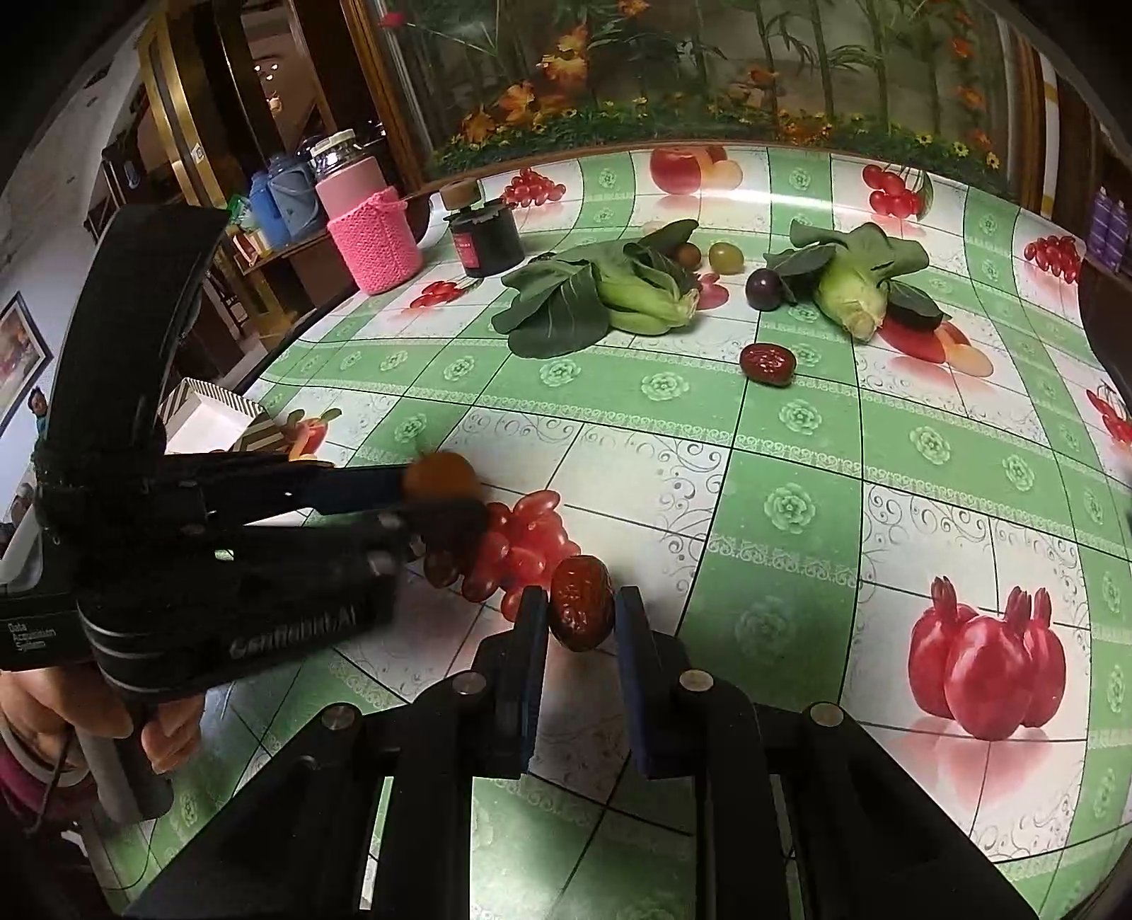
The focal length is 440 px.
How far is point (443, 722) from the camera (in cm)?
6.6
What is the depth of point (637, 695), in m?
0.077
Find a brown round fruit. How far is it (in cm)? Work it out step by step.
Position in the image: (579, 586)
Endpoints: (581, 555), (581, 651)
Span in the image = 651 - 555 = 96 px
Real span: about 2.8 cm
Distance from the camera = focal length * real span / span in the image = 440 * 2.8 / 96 = 12.8 cm
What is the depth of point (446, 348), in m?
0.274
